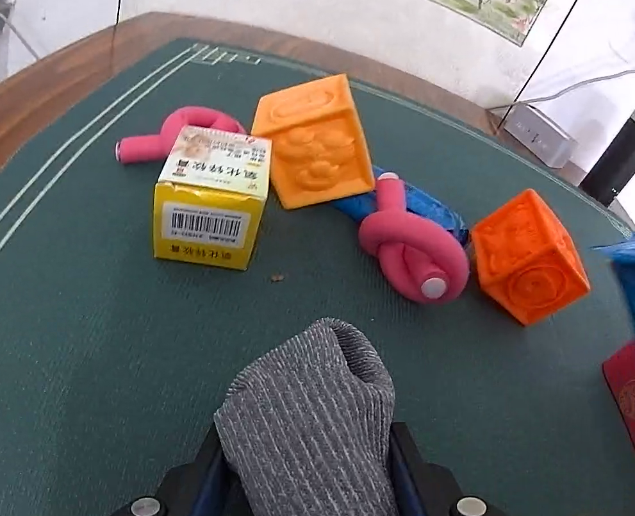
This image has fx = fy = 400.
depth of the surface at column 468, row 83
Round it.
The surface at column 468, row 83 sits about 63 cm away.
Please give distance of the surface at column 543, row 46 from the surface at column 468, row 83. Round it.
About 17 cm.
The surface at column 519, row 341 — depth? Round it.
The depth is 21 cm.
Tell me the distance from the viewpoint to the surface at column 570, row 318. Round it.
Around 26 cm.
